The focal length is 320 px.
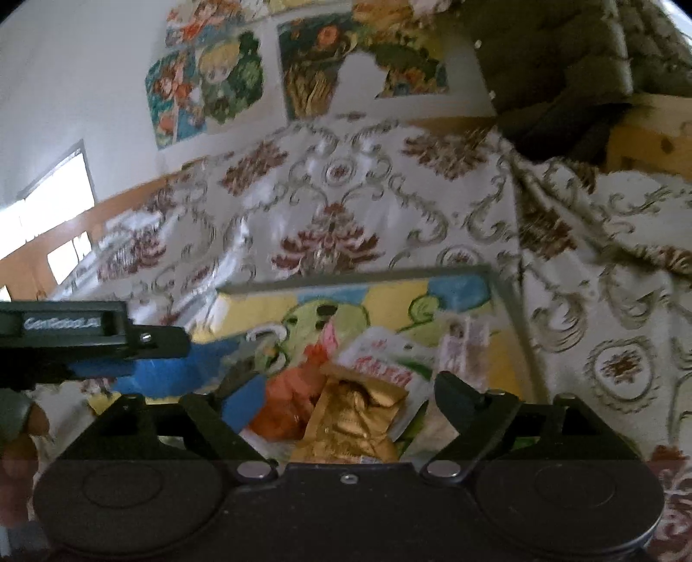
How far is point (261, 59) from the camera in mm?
850

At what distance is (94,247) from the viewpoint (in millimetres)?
514

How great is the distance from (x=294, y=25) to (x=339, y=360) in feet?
3.598

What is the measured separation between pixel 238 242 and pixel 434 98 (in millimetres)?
809

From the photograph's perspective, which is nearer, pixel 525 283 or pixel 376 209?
pixel 525 283

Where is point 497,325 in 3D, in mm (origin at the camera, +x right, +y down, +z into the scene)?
(143, 27, 290)

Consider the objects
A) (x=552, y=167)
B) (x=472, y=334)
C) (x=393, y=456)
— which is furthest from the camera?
(x=552, y=167)

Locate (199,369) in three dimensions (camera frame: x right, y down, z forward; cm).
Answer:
(-16.2, 7.7, 31.5)

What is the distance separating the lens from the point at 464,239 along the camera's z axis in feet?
1.450

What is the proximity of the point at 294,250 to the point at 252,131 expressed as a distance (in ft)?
2.456

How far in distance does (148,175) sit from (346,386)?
4.381 feet

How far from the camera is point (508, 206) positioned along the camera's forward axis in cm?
44.6

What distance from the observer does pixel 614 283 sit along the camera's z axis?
0.843 feet

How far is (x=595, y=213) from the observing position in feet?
1.077

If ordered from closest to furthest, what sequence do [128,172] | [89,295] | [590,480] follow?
[590,480], [89,295], [128,172]

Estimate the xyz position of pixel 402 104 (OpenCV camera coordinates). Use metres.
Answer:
(0.171, -0.623, 0.901)

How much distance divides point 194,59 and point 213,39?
4.16 inches

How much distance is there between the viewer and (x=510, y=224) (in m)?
0.416

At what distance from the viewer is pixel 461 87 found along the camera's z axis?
0.844 meters

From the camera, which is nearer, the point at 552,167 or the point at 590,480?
the point at 590,480

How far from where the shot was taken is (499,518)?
3.9 cm

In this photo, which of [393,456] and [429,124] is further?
[429,124]

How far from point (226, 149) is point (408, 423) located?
3.733 feet
